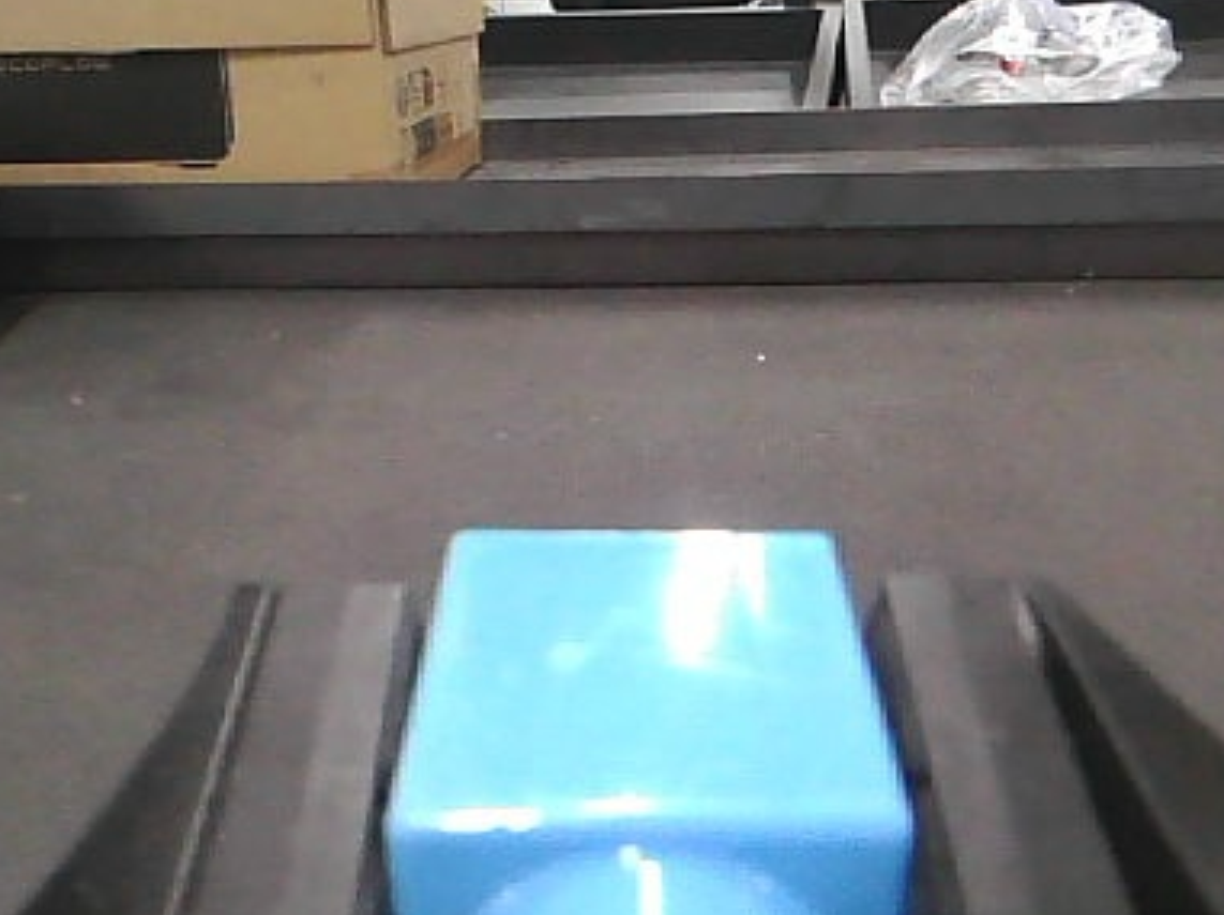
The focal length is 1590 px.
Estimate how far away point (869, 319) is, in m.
0.951
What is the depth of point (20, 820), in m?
0.587
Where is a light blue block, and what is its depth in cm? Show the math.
Location: (644, 740)
Endpoints: (387, 809), (910, 809)
Apparent size = 910 - 387 = 523 px
Physical size ≈ 2.8 cm
Distance = focal length · physical size / apparent size = 1590 · 2.8 / 523 = 8.5 cm
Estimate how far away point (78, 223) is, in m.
1.058
